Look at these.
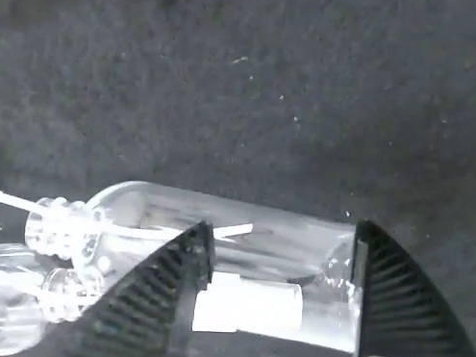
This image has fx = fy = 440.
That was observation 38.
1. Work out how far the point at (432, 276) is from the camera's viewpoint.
That's 15.6 centimeters.
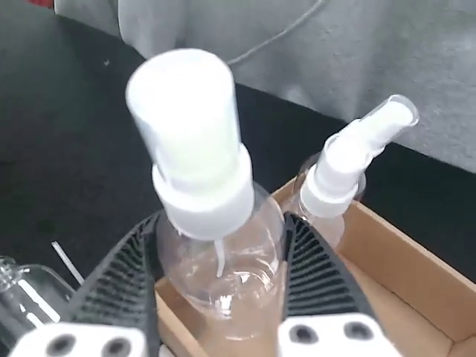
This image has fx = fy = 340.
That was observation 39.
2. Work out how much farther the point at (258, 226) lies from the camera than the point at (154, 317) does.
Close to 2.0 centimeters.
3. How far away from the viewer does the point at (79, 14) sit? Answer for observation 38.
The point at (79, 14) sits about 12.6 centimeters away.
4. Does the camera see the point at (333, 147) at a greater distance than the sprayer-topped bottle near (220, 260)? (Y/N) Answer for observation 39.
Y
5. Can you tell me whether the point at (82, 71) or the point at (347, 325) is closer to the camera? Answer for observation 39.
Closer: the point at (347, 325)
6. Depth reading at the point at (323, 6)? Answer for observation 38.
11.6 centimeters, roughly.
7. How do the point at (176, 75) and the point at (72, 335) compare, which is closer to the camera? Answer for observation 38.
The closer one is the point at (72, 335).
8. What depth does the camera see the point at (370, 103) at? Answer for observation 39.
The depth is 37.4 centimeters.
